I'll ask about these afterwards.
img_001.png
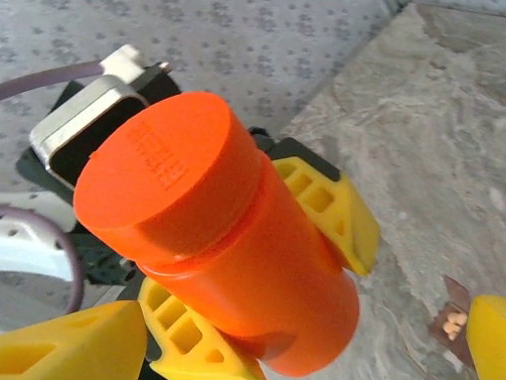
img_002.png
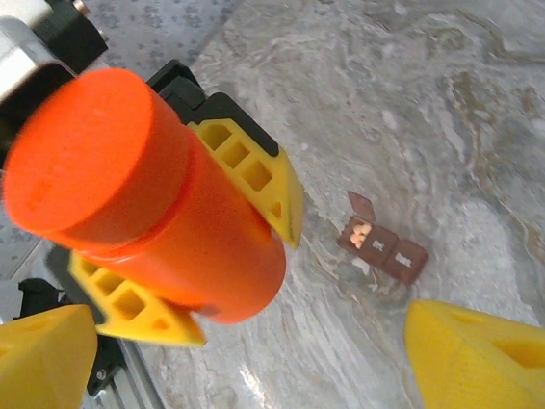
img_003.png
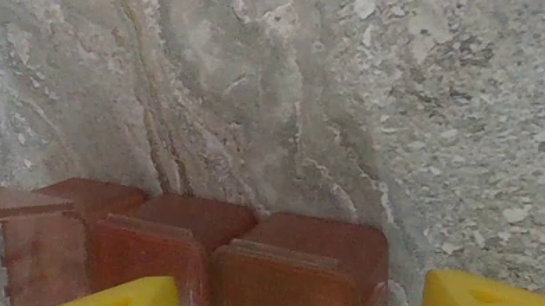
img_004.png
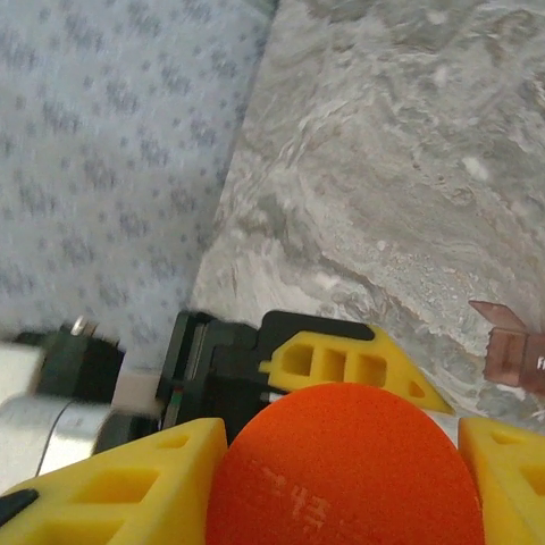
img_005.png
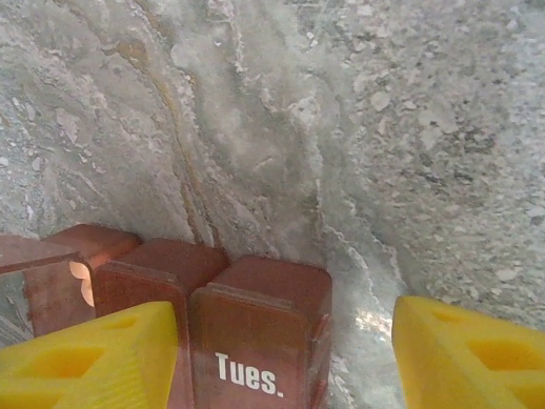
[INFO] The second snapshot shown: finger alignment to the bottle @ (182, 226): left: 1.8 centimetres, then up: 1.5 centimetres
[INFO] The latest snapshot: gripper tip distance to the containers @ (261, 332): 1.0 centimetres
